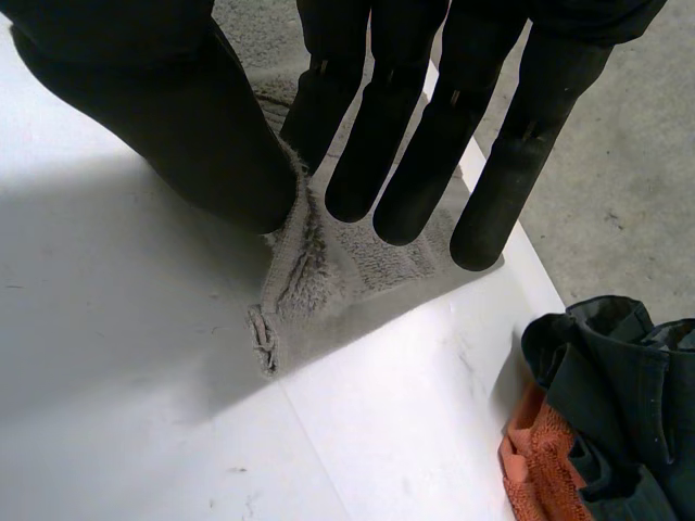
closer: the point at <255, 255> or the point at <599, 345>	The point at <255, 255>.
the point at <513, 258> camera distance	508 mm.
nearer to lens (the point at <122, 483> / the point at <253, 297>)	The point at <122, 483>.
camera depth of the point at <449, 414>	257 mm.
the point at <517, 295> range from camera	457 mm.
